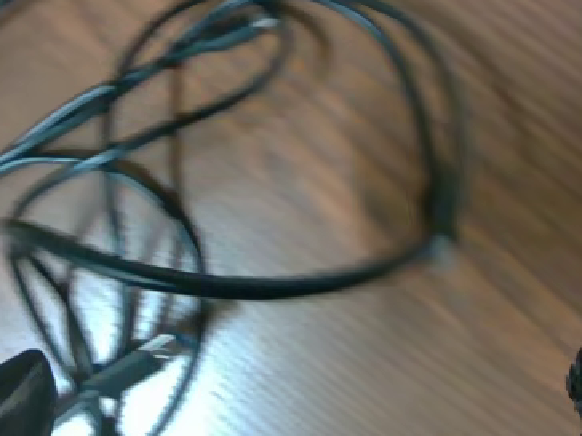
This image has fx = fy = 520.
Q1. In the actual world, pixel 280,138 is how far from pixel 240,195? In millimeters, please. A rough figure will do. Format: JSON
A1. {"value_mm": 29}

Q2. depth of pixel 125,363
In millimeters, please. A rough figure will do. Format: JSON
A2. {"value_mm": 221}

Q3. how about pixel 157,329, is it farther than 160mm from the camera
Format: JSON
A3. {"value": true}

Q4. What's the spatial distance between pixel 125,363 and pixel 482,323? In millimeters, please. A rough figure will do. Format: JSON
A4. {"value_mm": 148}

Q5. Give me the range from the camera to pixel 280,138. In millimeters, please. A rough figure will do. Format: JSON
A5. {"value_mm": 217}

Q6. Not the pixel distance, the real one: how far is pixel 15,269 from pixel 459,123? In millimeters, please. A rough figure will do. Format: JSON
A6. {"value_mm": 201}

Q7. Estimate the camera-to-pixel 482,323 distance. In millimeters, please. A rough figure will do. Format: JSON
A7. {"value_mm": 207}

